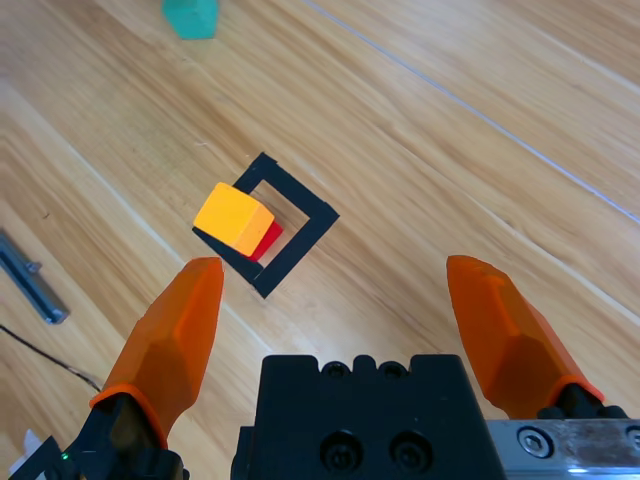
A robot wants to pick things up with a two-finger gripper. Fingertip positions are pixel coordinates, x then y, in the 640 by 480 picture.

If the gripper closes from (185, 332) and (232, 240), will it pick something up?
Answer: No

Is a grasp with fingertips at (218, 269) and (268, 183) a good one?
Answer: Yes

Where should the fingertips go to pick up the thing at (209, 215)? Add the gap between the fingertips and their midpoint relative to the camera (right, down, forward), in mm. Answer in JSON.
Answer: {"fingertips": [[208, 252], [266, 191]], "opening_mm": 69, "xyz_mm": [-67, -21, 318]}

